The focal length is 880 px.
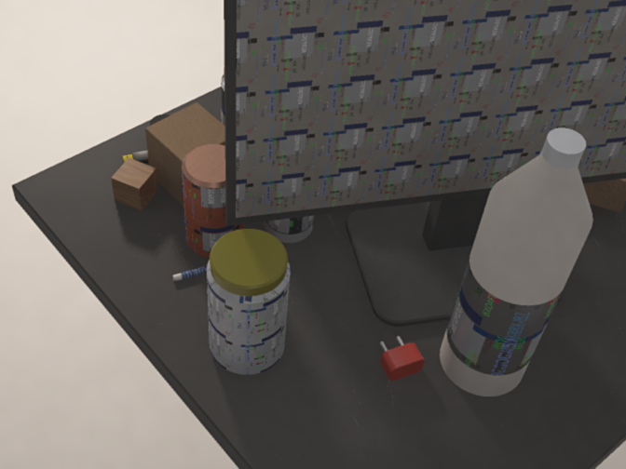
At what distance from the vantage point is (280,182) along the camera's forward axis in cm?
85.6

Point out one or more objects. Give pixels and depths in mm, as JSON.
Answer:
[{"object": "monitor", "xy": [442, 117], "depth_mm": 837}, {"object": "can", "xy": [205, 197], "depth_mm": 913}, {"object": "block", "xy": [134, 184], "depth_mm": 1008}, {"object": "bottle", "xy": [518, 268], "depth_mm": 749}]

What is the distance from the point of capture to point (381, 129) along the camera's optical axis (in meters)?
0.83

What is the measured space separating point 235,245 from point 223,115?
27.3cm

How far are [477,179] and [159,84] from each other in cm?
136.4

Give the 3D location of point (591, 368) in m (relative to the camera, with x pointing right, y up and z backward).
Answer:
(0.291, -0.140, -0.931)

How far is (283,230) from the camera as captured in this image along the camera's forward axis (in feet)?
3.28

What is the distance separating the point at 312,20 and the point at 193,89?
4.741ft

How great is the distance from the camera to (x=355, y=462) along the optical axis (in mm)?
841

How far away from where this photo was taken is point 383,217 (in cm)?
103.8

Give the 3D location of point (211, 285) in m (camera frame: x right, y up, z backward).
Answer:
(-0.093, -0.047, -0.808)

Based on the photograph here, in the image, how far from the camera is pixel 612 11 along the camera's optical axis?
784 mm

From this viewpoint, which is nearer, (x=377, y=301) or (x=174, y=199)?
(x=377, y=301)

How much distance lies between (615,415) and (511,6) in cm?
42.2

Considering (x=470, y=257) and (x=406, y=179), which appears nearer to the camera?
(x=470, y=257)

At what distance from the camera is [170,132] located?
39.85 inches

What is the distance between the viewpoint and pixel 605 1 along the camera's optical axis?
2.537 feet

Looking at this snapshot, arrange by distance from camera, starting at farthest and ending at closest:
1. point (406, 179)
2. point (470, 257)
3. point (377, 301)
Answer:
point (377, 301)
point (406, 179)
point (470, 257)
